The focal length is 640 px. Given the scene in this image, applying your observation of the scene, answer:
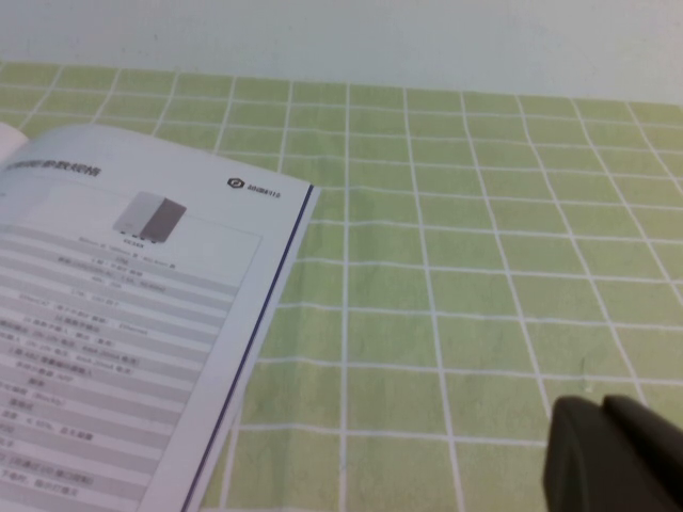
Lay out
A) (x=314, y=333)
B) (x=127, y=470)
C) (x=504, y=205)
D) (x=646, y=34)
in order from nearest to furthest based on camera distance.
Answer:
(x=127, y=470) → (x=314, y=333) → (x=504, y=205) → (x=646, y=34)

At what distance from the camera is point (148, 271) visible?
0.352 meters

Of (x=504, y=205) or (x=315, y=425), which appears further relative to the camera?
(x=504, y=205)

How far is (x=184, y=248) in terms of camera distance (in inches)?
14.63

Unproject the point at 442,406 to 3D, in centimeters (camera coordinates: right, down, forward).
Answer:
(4.9, 6.2, 29.9)

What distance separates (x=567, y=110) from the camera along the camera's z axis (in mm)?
564

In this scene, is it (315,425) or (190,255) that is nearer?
(315,425)

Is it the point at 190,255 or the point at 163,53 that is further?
the point at 163,53

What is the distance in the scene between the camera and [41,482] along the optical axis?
254mm

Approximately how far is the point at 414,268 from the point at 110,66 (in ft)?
1.168

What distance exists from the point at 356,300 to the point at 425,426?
8.8 centimetres

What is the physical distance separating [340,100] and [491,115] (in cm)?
12.9

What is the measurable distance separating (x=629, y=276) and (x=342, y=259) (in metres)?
0.172

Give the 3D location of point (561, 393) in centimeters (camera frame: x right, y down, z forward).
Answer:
(10.9, 5.8, 31.1)

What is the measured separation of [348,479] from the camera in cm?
26.6

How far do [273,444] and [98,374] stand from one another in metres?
0.088

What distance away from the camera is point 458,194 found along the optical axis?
44.7 centimetres

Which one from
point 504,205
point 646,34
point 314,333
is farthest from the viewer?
point 646,34

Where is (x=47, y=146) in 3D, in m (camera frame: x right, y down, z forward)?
(-0.201, -0.088, 0.449)

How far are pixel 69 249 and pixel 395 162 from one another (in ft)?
0.773

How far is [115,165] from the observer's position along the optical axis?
0.430 meters

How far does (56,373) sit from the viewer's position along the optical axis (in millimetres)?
293

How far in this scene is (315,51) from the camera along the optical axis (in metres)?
0.558
